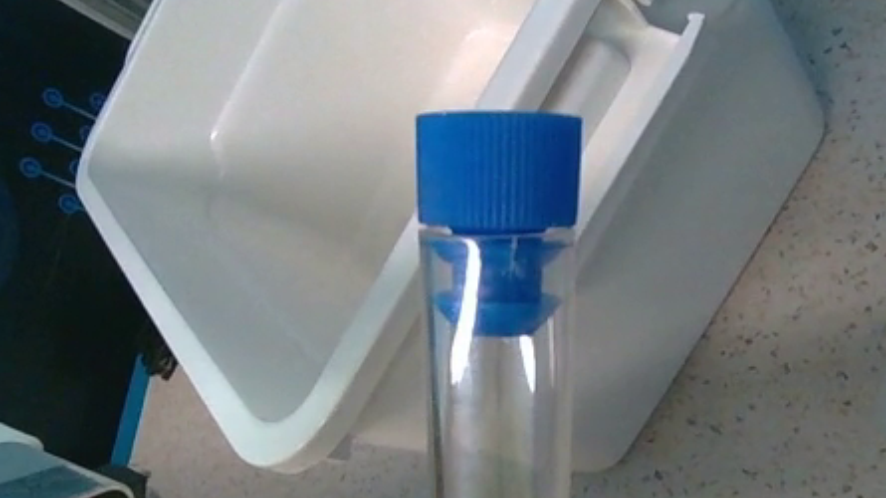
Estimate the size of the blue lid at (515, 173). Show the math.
Physical size ≈ 1.5 cm
Endpoints: (417, 173), (580, 173)
Size in the image = 580 - 417 = 163 px
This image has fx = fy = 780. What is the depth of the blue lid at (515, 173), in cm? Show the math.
Distance = focal length · physical size / size in the image = 780 · 1.5 / 163 = 7.2 cm
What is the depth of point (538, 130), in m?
0.068
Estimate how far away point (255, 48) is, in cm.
44.7
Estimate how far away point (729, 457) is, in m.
0.311
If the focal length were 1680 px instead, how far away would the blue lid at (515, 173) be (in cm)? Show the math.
Distance = focal length · physical size / size in the image = 1680 · 1.5 / 163 = 15.5 cm
